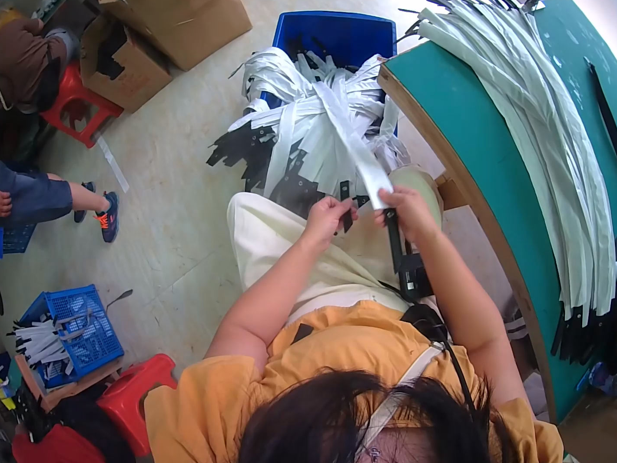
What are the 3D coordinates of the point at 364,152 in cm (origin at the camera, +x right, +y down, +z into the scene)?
(10.5, -14.8, 47.7)

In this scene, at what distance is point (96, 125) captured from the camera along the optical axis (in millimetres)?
1072

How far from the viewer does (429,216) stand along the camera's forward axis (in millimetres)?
360

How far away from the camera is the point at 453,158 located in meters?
0.38

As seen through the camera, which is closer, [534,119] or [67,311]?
[534,119]

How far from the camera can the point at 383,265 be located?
1.653ft

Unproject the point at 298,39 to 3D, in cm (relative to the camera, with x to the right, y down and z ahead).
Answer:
(-4.0, -78.3, 88.0)

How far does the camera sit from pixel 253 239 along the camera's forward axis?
0.54 metres

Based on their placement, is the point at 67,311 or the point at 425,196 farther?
the point at 67,311

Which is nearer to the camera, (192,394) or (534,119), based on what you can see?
(192,394)

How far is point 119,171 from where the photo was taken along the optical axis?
116.3 centimetres

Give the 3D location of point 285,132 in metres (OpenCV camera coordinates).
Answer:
(-0.059, -0.247, 0.638)

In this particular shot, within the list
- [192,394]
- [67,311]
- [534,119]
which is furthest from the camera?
[67,311]

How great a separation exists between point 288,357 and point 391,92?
43.9 centimetres

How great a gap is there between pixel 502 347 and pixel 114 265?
1623 mm

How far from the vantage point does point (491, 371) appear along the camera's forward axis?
0.26 m

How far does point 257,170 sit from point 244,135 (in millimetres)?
109

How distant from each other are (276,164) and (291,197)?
93 millimetres

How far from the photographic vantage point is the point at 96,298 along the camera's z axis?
1.15 metres

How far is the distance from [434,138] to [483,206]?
5.60 inches

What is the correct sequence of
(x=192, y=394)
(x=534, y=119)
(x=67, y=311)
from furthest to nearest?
(x=67, y=311)
(x=534, y=119)
(x=192, y=394)

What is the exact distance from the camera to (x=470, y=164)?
1.190 feet

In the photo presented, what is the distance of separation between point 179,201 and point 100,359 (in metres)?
1.00
